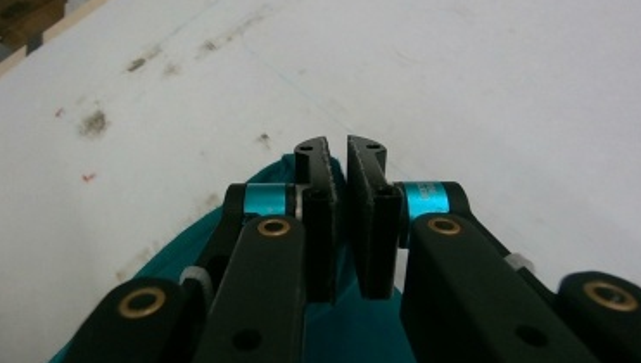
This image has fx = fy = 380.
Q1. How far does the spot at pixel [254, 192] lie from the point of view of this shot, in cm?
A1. 9.8 cm

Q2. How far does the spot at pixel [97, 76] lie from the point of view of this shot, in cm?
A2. 33.2 cm

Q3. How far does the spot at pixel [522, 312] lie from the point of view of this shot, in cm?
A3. 5.6 cm

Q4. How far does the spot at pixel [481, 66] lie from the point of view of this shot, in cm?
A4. 22.3 cm

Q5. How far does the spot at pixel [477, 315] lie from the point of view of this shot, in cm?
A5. 5.5 cm

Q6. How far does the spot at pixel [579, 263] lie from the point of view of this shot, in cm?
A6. 15.7 cm

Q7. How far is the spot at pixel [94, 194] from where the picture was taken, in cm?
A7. 25.5 cm

